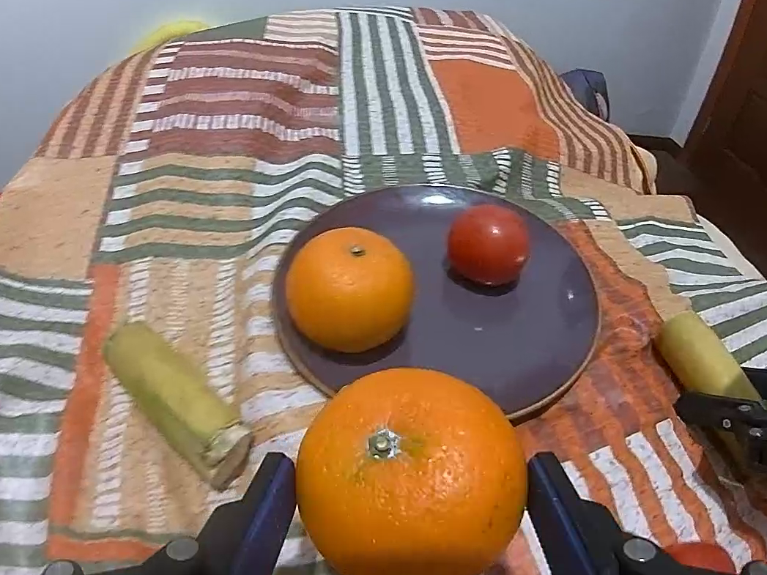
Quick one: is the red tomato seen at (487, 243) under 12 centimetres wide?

yes

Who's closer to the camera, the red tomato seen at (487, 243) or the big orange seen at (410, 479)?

the big orange

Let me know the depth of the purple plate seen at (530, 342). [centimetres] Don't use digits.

twenty-five centimetres

